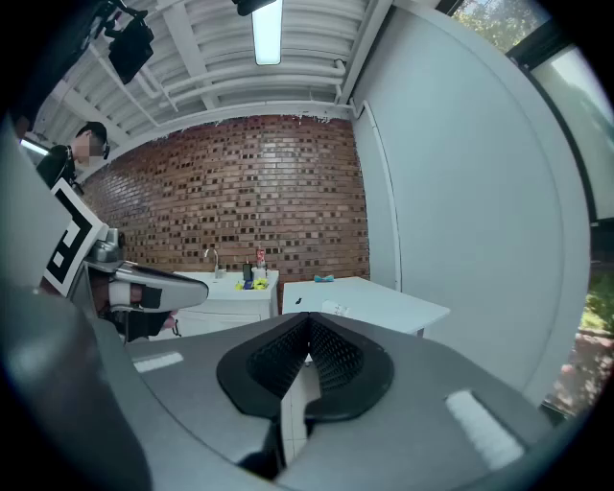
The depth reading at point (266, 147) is 125 centimetres.
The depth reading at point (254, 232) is 119 centimetres.
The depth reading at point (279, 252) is 121 centimetres.
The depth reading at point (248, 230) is 119 centimetres.
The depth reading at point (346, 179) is 131 centimetres.
